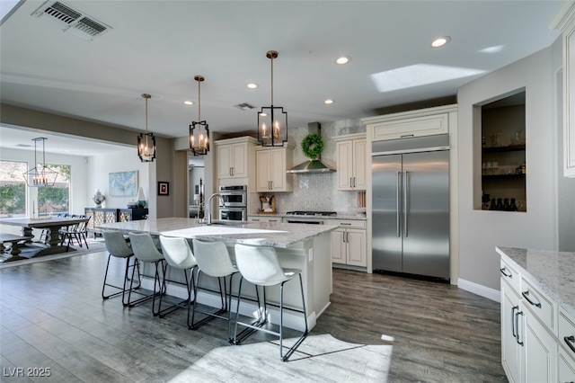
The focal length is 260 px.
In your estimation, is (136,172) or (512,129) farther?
(136,172)

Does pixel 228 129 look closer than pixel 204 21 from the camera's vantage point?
No

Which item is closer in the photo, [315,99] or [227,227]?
[227,227]

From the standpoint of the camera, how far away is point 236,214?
5.83 meters

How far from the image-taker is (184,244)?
2631mm

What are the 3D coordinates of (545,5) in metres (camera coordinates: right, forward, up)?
(2.08, 2.10, 1.50)

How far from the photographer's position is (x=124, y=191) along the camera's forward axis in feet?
28.8

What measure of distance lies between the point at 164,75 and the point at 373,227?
3826mm

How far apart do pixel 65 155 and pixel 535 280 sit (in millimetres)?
12297

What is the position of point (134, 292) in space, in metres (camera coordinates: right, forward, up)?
(-2.10, 3.56, -1.38)

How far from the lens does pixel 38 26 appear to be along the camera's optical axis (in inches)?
91.5

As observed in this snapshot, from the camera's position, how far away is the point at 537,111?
9.27 ft

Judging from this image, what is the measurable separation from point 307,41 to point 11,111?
4.98 metres

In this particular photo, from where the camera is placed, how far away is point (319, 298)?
286 centimetres

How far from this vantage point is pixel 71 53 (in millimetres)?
2764

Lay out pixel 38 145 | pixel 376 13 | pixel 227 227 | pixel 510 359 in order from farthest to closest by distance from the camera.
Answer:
pixel 38 145, pixel 227 227, pixel 376 13, pixel 510 359

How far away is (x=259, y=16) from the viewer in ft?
7.22

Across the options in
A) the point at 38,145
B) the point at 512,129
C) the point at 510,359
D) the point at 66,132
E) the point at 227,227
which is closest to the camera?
the point at 510,359

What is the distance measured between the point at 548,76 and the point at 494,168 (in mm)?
1329

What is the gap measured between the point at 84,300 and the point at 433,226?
489 centimetres

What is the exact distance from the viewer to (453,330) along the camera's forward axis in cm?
253

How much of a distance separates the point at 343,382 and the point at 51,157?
11281 millimetres

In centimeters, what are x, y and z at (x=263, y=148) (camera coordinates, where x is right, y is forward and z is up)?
(-54, 587, 96)
